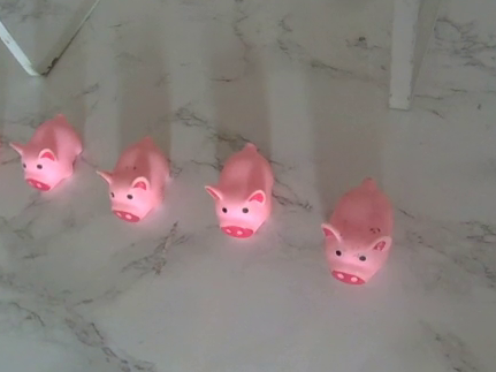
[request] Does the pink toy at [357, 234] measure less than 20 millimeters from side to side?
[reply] no
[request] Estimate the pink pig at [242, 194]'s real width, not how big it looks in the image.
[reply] 39 millimeters
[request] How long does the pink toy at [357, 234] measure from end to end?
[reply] 45 millimeters
